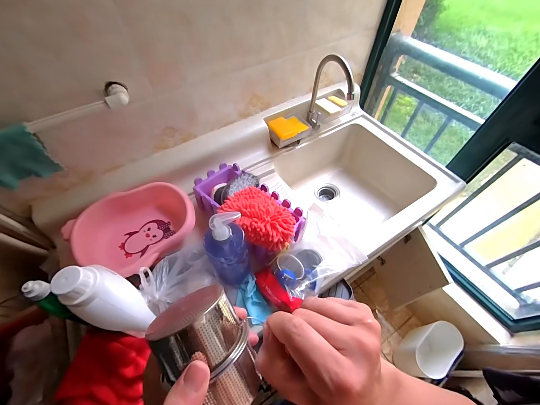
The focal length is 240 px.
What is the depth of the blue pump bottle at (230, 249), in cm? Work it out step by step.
Edges: (219, 213), (233, 286)
Actual span ≈ 16.2 cm
Apparent span = √((233 - 219)² + (286 - 213)²) = 74 px
Depth = focal length · actual span / apparent span = 240 · 16.2 / 74 = 52.5 cm
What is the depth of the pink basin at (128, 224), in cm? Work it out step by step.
Edges: (74, 259), (190, 199)
Actual span ≈ 35.5 cm
Apparent span = √((190 - 74)² + (259 - 199)²) = 131 px
Depth = focal length · actual span / apparent span = 240 · 35.5 / 131 = 65.0 cm
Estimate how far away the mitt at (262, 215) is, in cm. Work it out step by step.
Edges: (234, 193), (289, 244)
Actual span ≈ 18.4 cm
Apparent span = √((289 - 234)² + (244 - 193)²) = 75 px
Depth = focal length · actual span / apparent span = 240 · 18.4 / 75 = 58.9 cm
